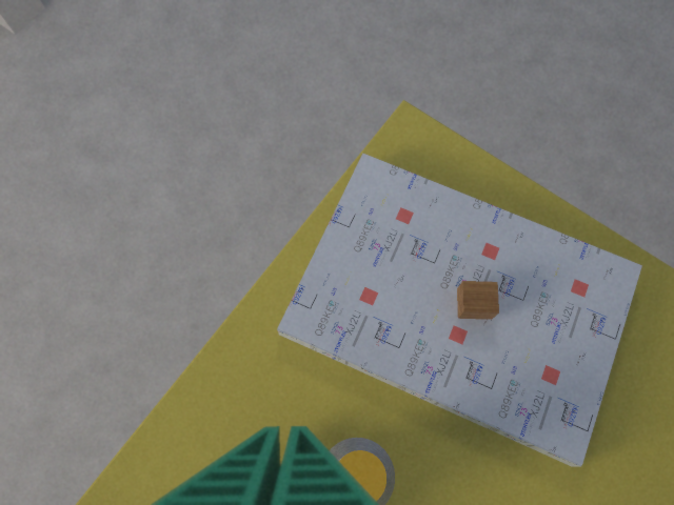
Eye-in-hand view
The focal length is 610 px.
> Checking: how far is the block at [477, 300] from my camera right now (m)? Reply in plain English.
The range from the camera to the block at [477, 300] is 0.46 meters.
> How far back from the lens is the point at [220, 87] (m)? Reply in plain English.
Relative to the camera, the point at [220, 87] sits at a depth of 1.50 meters.
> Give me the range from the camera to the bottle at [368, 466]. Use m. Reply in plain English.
The distance between the lens and the bottle at [368, 466] is 0.35 meters.
